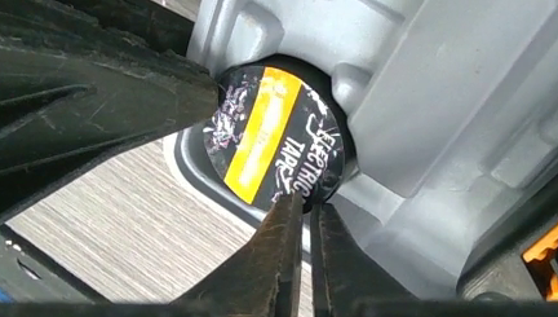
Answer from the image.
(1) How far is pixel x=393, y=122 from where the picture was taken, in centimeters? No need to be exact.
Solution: Estimated at 13 centimeters.
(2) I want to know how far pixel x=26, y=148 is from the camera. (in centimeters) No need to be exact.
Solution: 12 centimeters from the camera.
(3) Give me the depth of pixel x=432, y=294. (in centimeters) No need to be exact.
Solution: Approximately 16 centimeters.
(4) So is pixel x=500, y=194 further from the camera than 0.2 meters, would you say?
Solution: Nope
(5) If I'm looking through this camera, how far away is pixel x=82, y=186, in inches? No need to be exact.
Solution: Somewhere near 9 inches.
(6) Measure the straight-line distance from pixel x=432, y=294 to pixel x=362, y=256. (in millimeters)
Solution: roughly 67 millimeters
